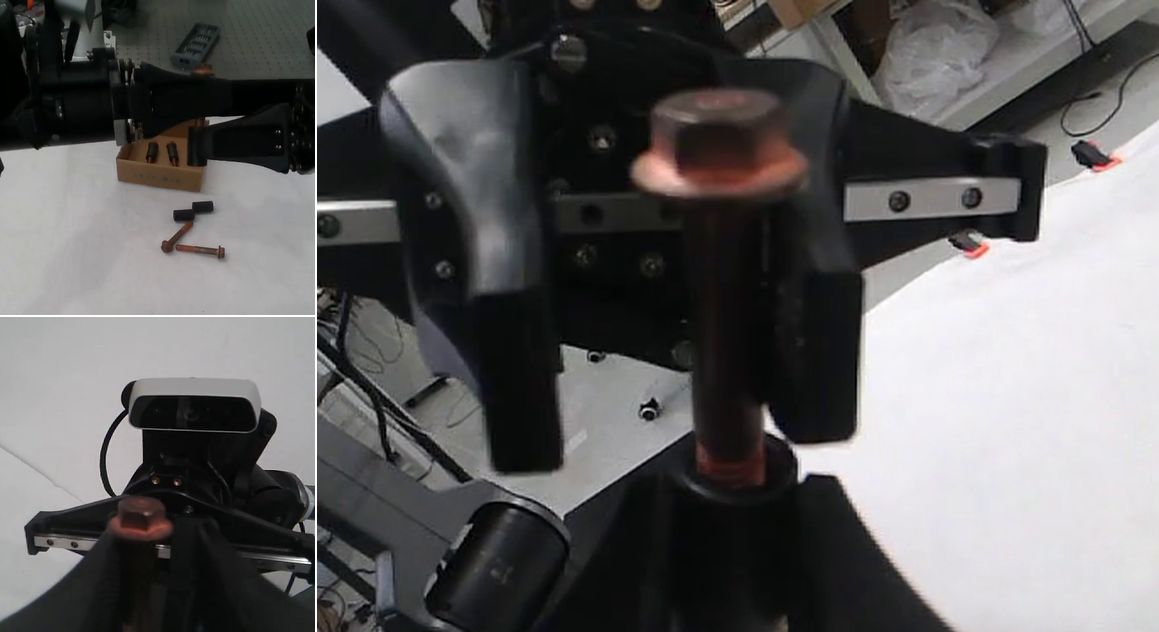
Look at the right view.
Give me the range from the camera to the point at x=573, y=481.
approx. 2.684 m
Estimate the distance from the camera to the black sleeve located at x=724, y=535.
approx. 0.104 m
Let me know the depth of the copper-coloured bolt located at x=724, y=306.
approx. 0.094 m
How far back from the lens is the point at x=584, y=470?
approx. 2.687 m
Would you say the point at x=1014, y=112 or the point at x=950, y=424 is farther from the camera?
the point at x=1014, y=112
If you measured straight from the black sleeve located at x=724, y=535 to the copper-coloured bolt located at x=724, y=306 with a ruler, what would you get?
approx. 0.030 m
